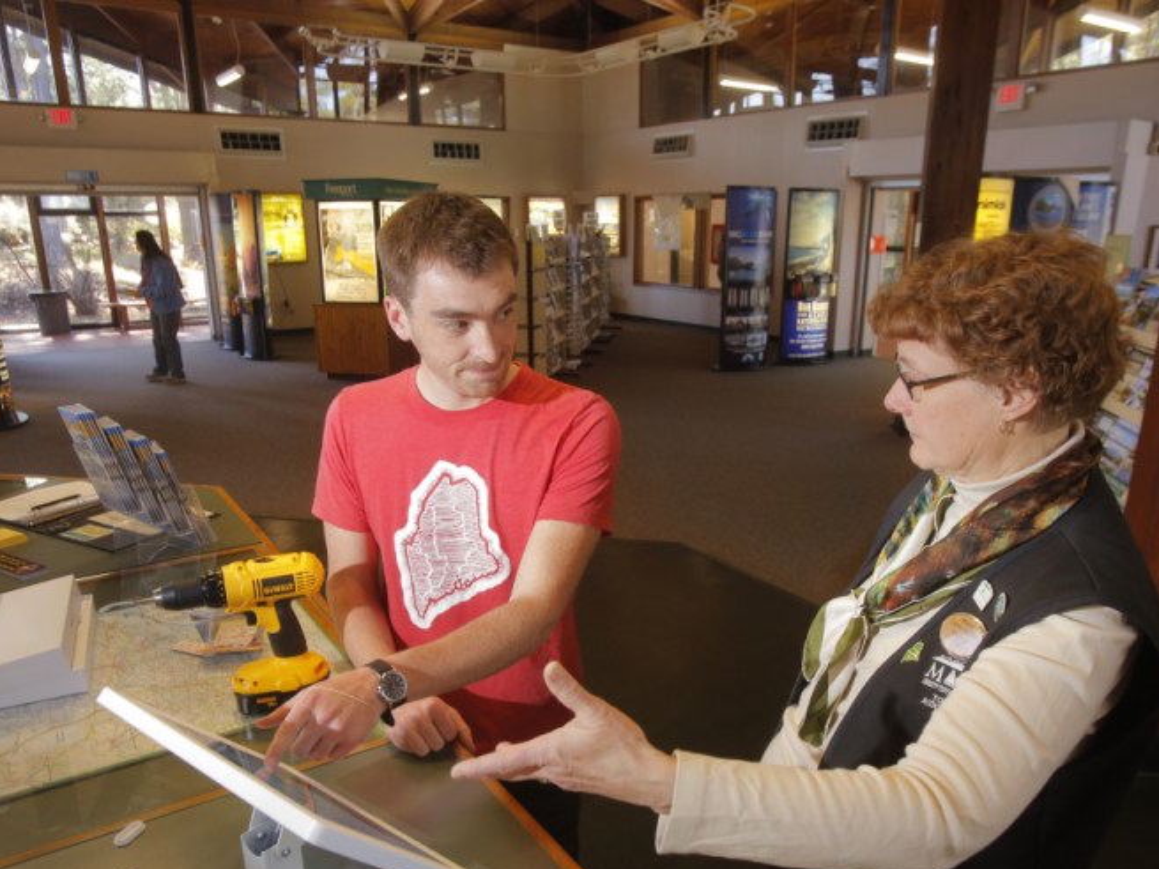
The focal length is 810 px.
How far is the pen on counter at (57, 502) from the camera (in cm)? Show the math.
Edges: (29, 508), (85, 500)
Actual span ~ 18.2 cm
Apparent span = sqrt((85 - 29)**2 + (508 - 500)**2) = 57 px
Depth = focal length * actual span / apparent span = 810 * 18.2 / 57 = 258.6 cm
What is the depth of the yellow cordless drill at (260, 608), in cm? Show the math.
Edges: (163, 609), (313, 553)
Actual span ~ 28.2 cm
Apparent span = sqrt((313 - 163)**2 + (609 - 553)**2) = 160 px
Depth = focal length * actual span / apparent span = 810 * 28.2 / 160 = 142.8 cm
